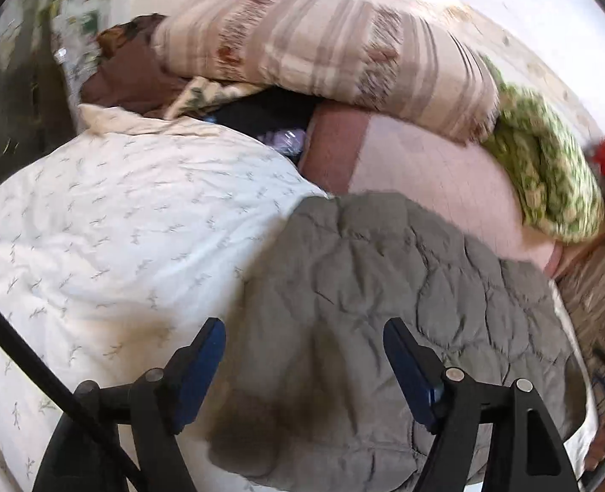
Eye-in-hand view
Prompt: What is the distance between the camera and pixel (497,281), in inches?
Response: Somewhere near 10.3 inches.

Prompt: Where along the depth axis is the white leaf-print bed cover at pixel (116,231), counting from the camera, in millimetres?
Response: It's about 282 millimetres away.

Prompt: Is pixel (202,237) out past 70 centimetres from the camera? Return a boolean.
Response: false

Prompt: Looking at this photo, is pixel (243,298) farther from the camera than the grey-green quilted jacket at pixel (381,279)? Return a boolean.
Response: true

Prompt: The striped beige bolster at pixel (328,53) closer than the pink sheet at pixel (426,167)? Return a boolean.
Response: true

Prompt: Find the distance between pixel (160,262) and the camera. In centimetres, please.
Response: It's 27.3 centimetres away.

